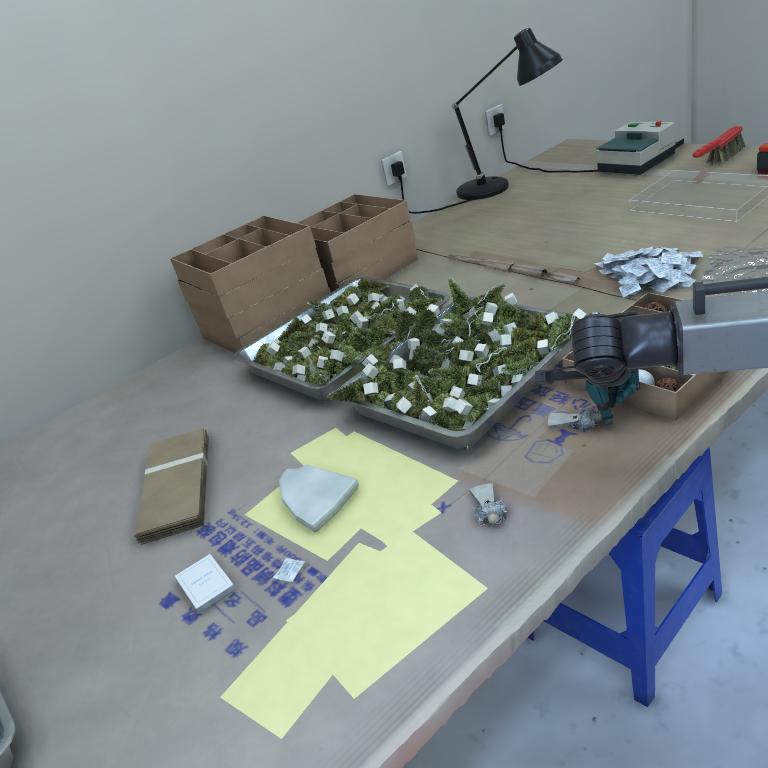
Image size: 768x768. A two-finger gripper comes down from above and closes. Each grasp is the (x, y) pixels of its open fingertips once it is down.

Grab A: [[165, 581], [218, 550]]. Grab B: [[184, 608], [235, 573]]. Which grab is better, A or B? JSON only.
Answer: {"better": "B", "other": "slips"}

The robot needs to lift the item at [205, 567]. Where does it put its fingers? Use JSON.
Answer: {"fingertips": [[180, 600], [230, 569]]}

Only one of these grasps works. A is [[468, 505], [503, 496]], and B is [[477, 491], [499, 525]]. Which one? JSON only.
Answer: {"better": "A", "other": "slips"}

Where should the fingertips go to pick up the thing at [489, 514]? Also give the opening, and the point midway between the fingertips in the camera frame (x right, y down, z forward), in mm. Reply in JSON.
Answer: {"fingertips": [[460, 514], [515, 502]], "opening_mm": 85, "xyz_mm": [157, 187, 1064]}

